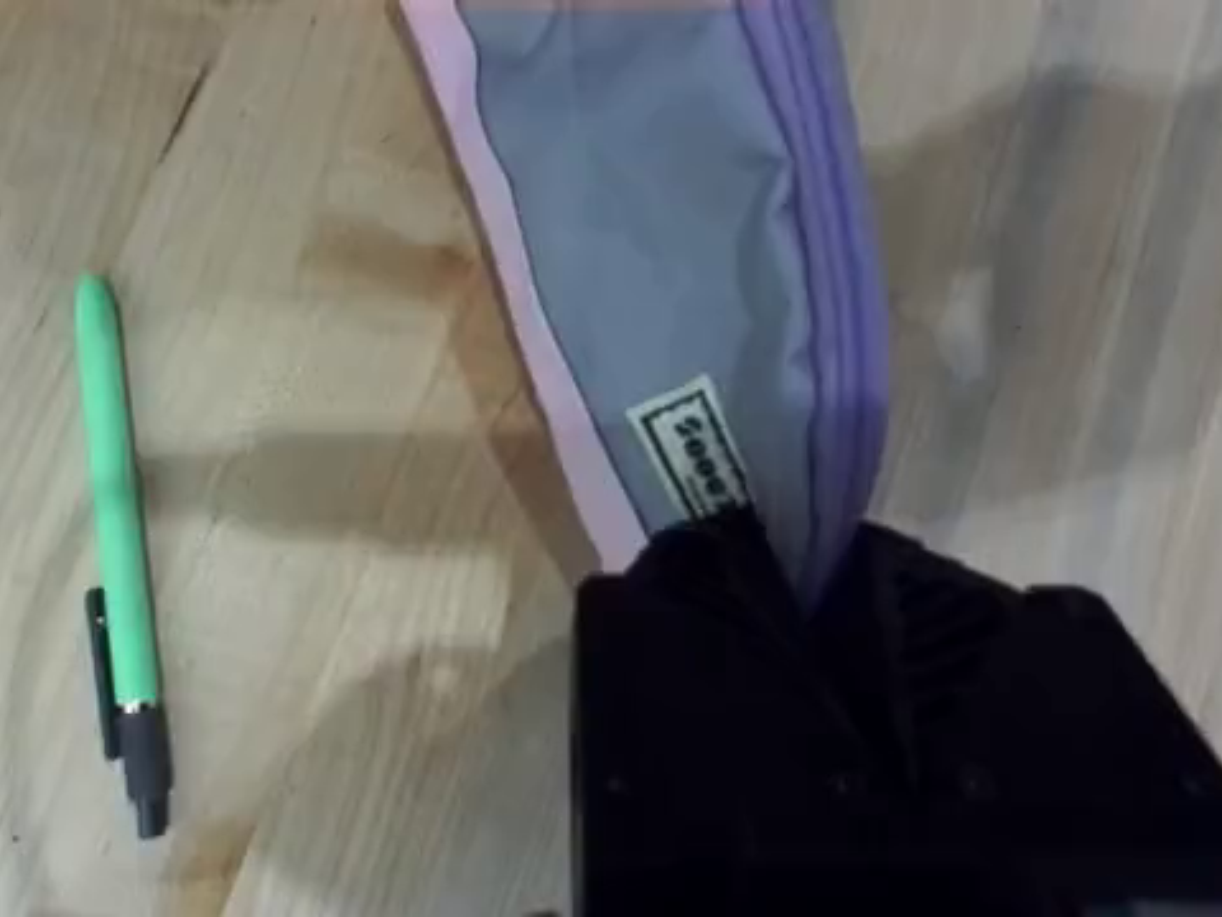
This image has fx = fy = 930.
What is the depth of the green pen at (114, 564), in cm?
24.0
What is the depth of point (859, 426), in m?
0.18
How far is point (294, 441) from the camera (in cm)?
25.4
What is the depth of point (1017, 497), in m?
0.28
